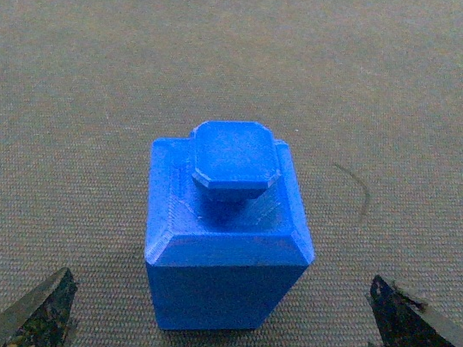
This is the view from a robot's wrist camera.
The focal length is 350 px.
### What's the actual width across the chamfered knob?
4.3 centimeters

